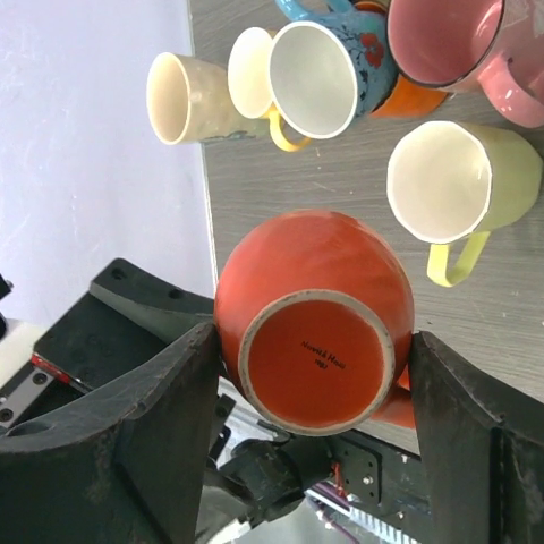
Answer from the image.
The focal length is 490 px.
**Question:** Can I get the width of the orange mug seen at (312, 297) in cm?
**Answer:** 5.4 cm

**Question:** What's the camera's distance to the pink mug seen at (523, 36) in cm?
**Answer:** 29.7 cm

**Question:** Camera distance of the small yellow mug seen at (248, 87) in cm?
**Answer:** 47.6 cm

